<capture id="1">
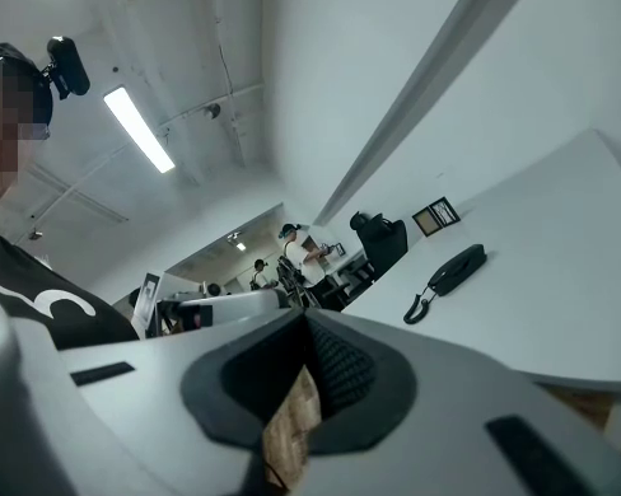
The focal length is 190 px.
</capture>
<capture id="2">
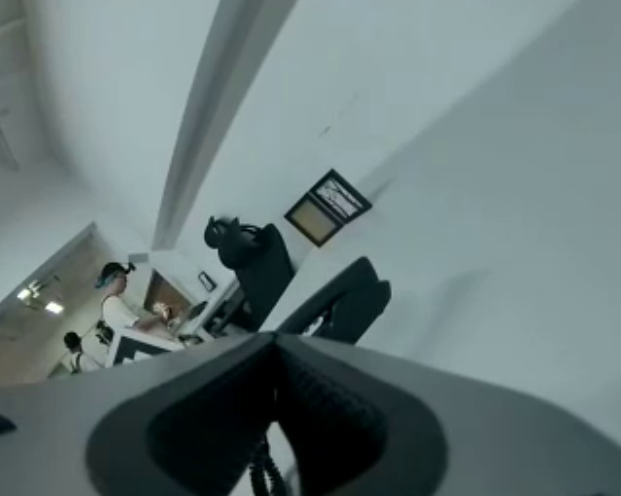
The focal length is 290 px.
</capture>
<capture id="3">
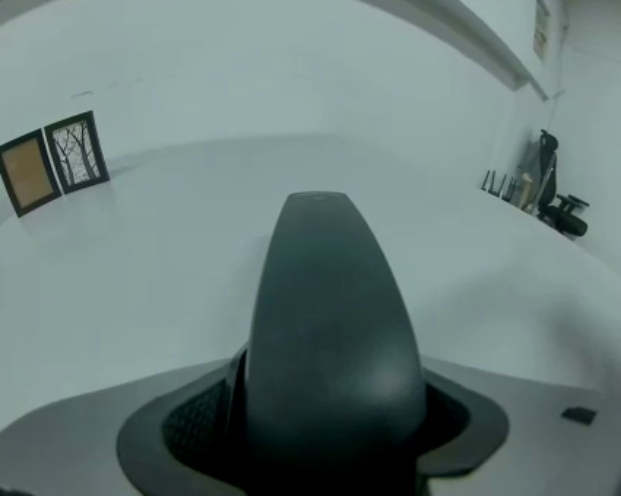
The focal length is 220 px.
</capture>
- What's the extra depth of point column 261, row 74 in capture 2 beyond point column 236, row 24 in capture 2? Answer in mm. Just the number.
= 144
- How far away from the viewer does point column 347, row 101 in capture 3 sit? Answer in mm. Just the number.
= 778
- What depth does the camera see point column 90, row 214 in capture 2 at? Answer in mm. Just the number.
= 2487
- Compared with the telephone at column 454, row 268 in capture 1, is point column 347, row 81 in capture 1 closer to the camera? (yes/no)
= no
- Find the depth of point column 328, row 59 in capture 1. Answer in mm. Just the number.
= 910
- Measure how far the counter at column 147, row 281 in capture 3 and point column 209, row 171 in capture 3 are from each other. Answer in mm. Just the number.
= 287
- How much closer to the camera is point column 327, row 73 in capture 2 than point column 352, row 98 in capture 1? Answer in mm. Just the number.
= 190
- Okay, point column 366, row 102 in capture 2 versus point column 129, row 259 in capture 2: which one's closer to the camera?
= point column 366, row 102 in capture 2
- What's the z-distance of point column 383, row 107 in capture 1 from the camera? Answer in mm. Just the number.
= 882
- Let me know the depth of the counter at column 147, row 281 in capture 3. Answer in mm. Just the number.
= 146
